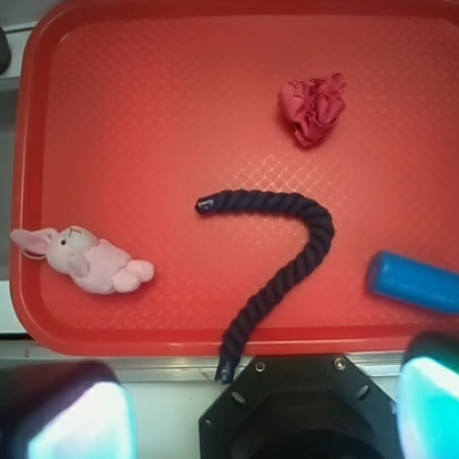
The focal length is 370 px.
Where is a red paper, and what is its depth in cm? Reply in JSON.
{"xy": [313, 108], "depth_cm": 28.2}
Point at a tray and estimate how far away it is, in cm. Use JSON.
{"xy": [156, 84], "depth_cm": 29.9}
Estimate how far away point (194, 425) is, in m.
0.28
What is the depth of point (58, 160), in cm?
29.2
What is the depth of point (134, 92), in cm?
29.8
